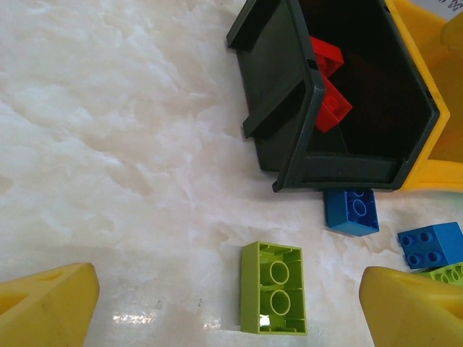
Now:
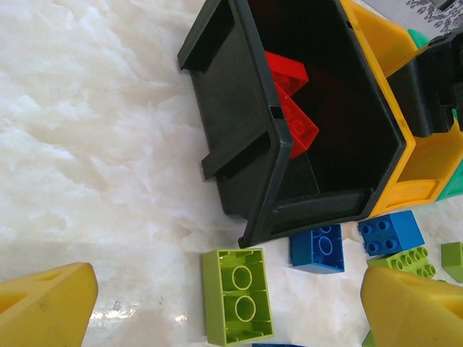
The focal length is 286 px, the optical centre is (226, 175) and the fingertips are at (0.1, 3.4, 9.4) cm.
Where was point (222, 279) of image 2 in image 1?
[260, 270]
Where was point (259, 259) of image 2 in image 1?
[297, 258]
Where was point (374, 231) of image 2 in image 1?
[415, 243]
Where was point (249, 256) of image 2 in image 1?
[288, 255]
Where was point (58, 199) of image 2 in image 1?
[108, 203]
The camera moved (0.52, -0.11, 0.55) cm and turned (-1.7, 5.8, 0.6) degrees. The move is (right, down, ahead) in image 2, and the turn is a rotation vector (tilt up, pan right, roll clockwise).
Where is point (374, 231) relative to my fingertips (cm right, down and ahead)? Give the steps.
In image 1: (415, 243)
Lens distortion: small
With the camera's turn undone = (415, 243) rotated by (1.7, -5.8, -0.6) degrees = (375, 229)
Parallax in y = 229 - 231 = -2 px, too small to triangulate
Depth ≈ 24.9 cm
Right of the camera = (x - centre x) * depth / focal length = (374 - 226) * 24.9 / 286 = 12.9 cm
Down from the camera = (y - centre y) * depth / focal length = (231 - 175) * 24.9 / 286 = 4.9 cm
From the fingertips = (right, down, depth) - fingertips = (12.9, 4.9, 24.9) - (0.1, 3.4, 9.4) = (12.8, 1.5, 15.5) cm
Between the fingers? no
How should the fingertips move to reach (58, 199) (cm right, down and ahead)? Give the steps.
In image 1: (108, 203)
Lens distortion: small
With the camera's turn undone = (108, 203) rotated by (1.7, -5.8, -0.6) degrees = (73, 197)
Parallax in x = 73 - 58 = 15 px
Pixels from centre = 73 - 226 = -153 px
Depth = (focal length * move right - pixels from centre * move ahead) / parallax = (286 * 0.52 - (-153) * 0.55) / 15 = (148.72 - (-84.15)) / 15 = 232.87 / 15 = 15.5 cm
Right of the camera = (x - centre x) * depth / focal length = (58 - 226) * 15.5 / 286 = -9.1 cm
Down from the camera = (y - centre y) * depth / focal length = (199 - 175) * 15.5 / 286 = 1.3 cm
From the fingertips = (right, down, depth) - fingertips = (-9.1, 1.3, 15.5) - (0.1, 3.4, 9.4) = (-9.2, -2.1, 6.1) cm
Between the fingers? no
